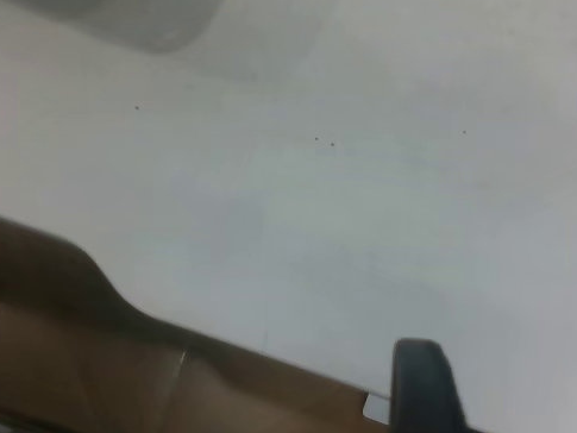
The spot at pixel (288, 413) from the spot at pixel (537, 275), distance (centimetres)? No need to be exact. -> 95 cm
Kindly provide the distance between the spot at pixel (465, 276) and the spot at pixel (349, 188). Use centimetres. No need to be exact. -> 8 cm
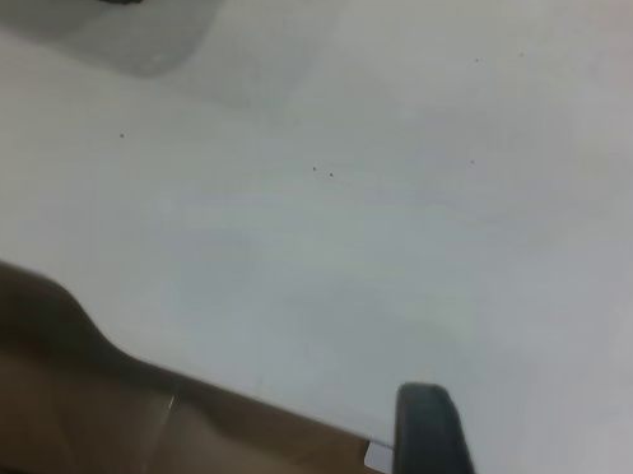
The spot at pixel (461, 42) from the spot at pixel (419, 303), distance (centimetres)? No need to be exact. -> 15 cm
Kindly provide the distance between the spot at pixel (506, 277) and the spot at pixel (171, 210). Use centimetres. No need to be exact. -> 18 cm
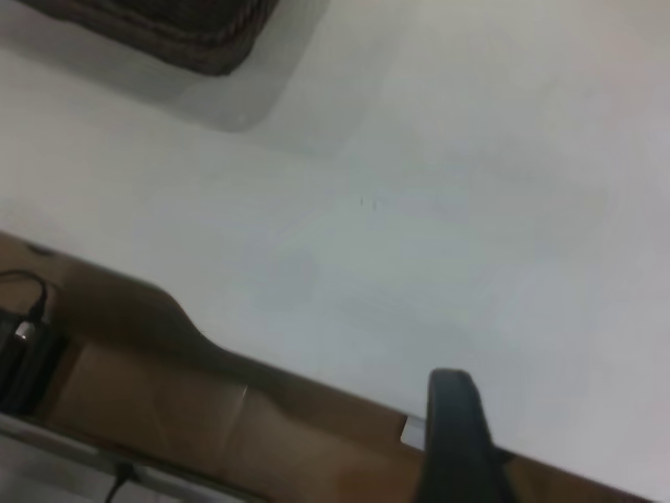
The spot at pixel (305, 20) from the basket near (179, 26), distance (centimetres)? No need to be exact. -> 14 cm
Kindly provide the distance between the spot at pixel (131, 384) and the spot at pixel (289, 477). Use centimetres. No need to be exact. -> 38 cm
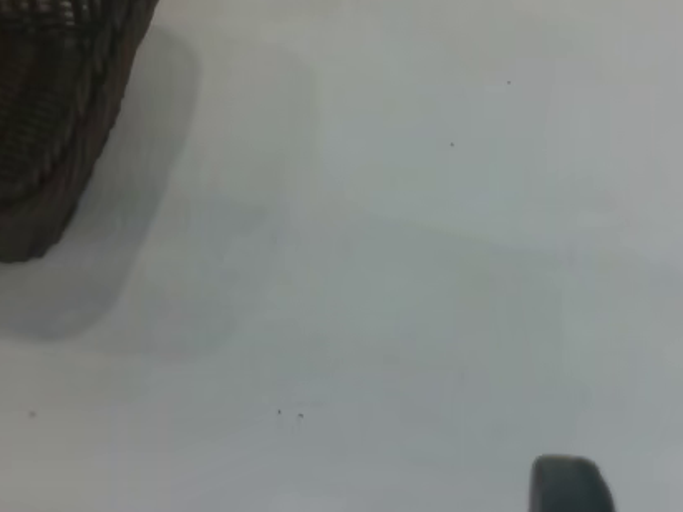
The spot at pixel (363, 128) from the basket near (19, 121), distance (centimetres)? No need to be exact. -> 18 cm
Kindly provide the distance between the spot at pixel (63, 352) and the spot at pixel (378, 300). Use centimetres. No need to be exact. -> 15 cm
